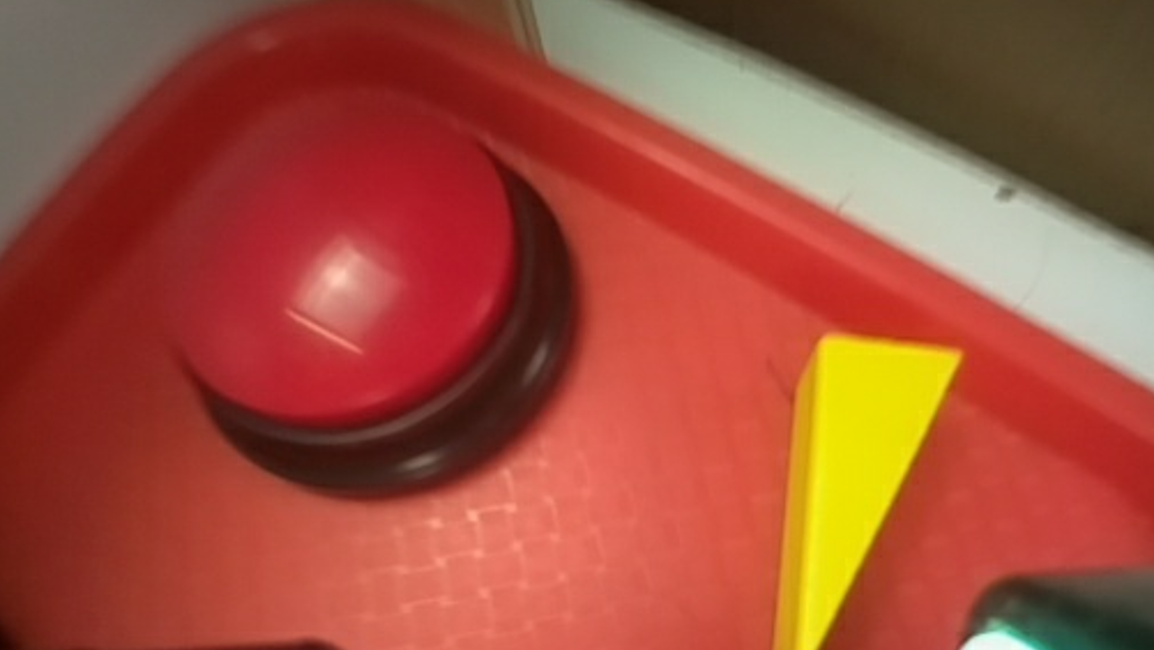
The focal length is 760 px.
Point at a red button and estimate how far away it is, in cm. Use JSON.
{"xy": [344, 259], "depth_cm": 14.4}
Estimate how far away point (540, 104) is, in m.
0.181
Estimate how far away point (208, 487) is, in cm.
16.6
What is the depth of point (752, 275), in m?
0.180
